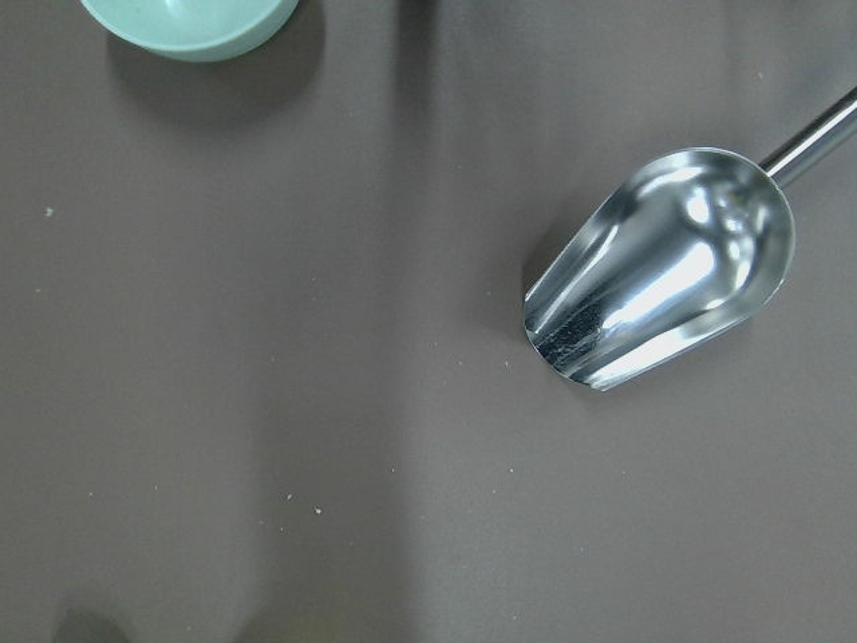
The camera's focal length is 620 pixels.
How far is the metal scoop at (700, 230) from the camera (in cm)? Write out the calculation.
Actual size ≈ 9.8 cm
Endpoints: (663, 157), (747, 319)
Size in the image = √((747 - 663)² + (319 - 157)²) = 182 px
Distance from the camera = focal length × actual size / size in the image = 620 × 9.8 / 182 = 33.4 cm
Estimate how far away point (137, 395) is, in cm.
37.3
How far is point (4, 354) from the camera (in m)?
0.378
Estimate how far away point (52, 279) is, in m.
0.377
